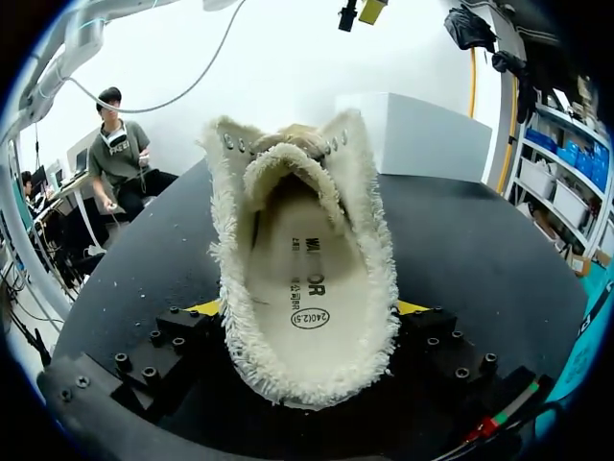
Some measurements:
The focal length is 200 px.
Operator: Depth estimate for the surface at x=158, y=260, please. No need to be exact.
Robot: 14 centimeters
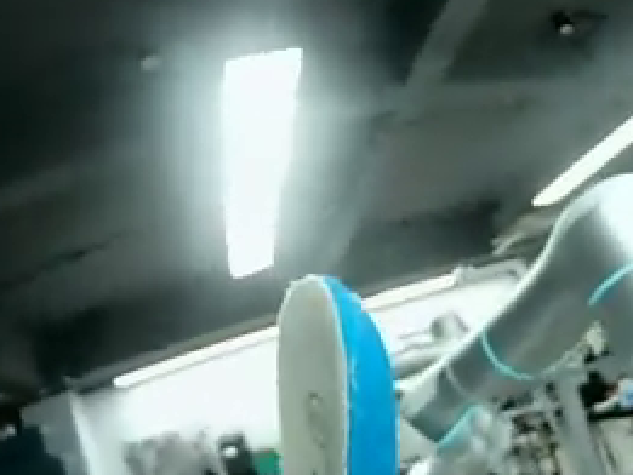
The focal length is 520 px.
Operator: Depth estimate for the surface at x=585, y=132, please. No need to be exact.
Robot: 417 centimeters
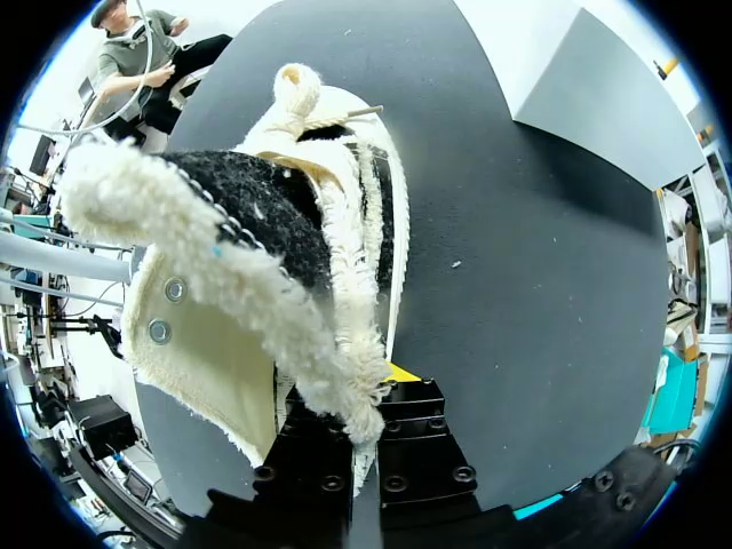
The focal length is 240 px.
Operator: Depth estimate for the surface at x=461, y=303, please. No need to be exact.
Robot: 14 centimeters
